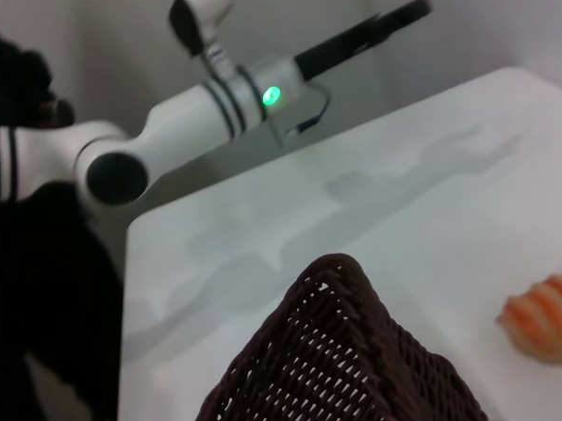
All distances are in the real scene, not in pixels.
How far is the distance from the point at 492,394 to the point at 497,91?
0.462 metres

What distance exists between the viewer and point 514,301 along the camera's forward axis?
1.381 ft

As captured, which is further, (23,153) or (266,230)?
(266,230)

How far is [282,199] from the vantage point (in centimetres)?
70.3

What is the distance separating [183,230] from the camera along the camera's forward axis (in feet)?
2.356

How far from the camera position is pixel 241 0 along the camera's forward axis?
3.154ft

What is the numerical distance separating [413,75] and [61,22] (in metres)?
0.611

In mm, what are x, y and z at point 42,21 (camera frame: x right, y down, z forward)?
(-382, -305, 931)

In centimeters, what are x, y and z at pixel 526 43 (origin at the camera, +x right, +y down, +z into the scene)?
(31.4, -21.3, 73.2)

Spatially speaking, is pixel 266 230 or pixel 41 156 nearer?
pixel 41 156

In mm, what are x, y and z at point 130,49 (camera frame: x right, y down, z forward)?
(-254, -272, 973)

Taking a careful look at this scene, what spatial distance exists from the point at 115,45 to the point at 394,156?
1.767 ft

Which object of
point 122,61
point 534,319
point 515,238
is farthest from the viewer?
point 122,61

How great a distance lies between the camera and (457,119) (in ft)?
2.366

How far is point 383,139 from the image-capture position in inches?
29.13

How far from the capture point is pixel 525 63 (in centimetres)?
75.1

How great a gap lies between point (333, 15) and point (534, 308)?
0.729m

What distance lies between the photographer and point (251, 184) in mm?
758

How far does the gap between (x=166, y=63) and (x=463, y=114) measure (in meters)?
0.523

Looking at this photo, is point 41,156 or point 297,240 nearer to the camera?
point 41,156

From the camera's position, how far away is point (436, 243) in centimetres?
54.8

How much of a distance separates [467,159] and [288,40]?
0.486 m

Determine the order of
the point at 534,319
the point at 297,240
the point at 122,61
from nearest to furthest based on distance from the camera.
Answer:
the point at 534,319, the point at 297,240, the point at 122,61
